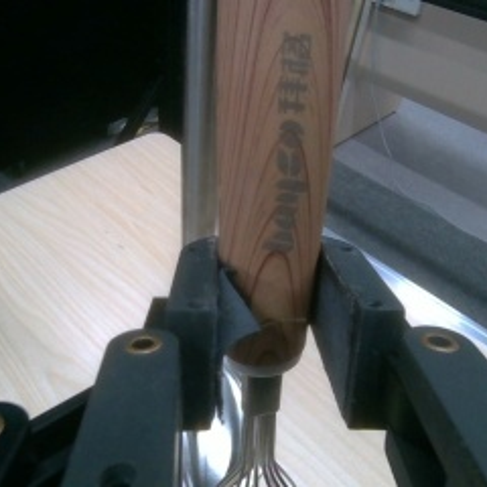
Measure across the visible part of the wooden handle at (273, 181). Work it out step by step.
True size ~ 2.2 cm
Endpoints: (219, 178), (327, 184)
Apparent size = sqrt((327 - 219)**2 + (184 - 178)**2) = 108 px
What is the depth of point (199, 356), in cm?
7.7
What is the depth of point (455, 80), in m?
1.483
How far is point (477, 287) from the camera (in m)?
1.450
